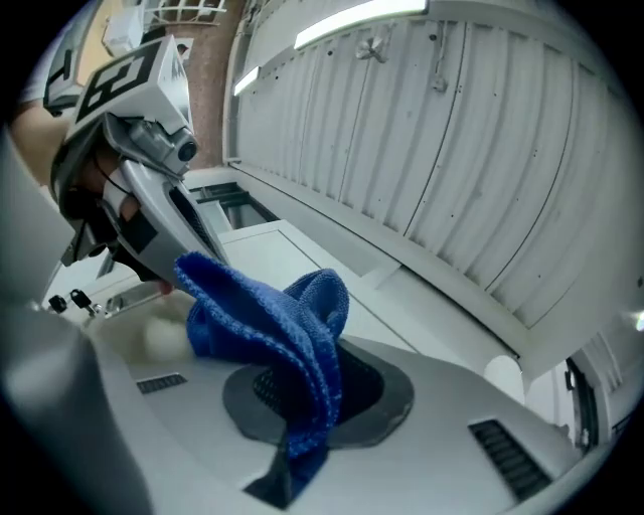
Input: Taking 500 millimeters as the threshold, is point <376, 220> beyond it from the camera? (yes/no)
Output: yes
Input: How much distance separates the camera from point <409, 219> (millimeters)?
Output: Roughly 1033 millimeters from the viewpoint.
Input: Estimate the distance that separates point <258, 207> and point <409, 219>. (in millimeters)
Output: Looks like 2206 millimeters.
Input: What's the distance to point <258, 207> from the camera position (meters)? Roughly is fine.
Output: Maybe 2.32 meters.
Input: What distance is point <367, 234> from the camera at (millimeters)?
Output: I'd say 1134 millimeters.
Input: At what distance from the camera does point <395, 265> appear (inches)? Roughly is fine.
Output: The depth is 38 inches.
